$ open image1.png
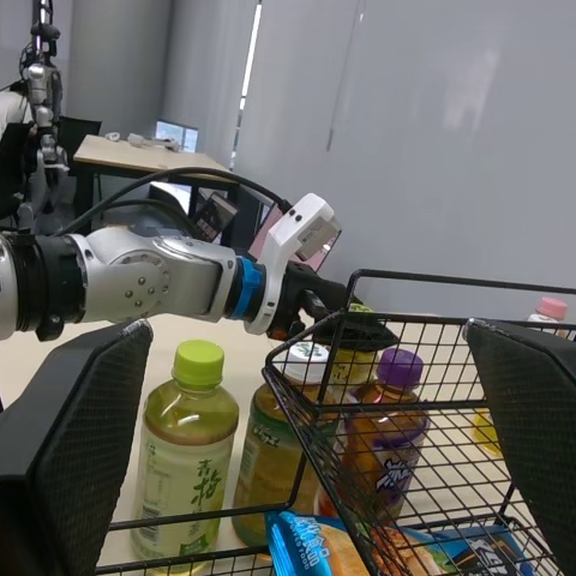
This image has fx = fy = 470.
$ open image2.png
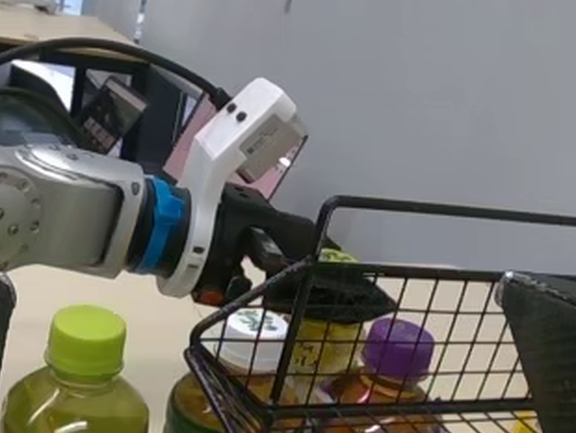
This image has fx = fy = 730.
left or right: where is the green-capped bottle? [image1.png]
Left

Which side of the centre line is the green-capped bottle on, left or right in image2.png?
Left

